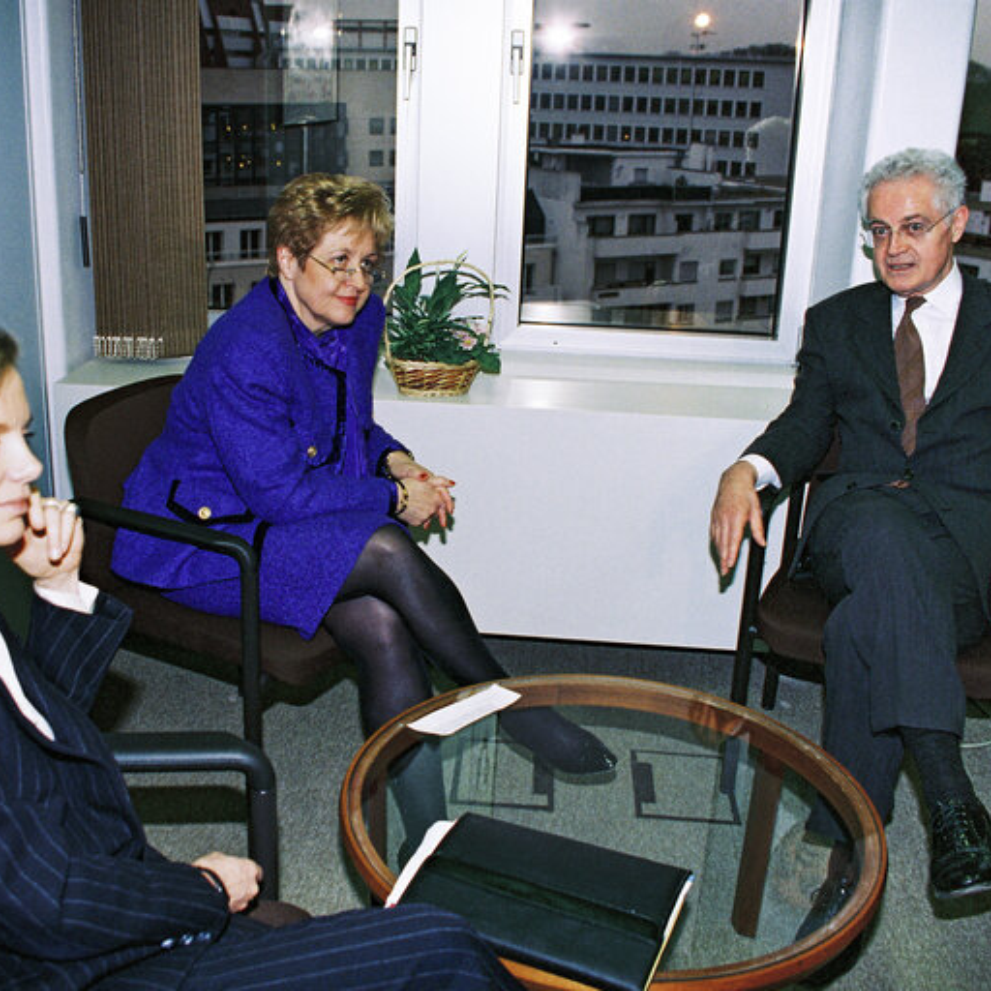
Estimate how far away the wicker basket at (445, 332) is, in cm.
300.2
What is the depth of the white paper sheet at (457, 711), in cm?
203.1
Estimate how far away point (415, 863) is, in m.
1.539
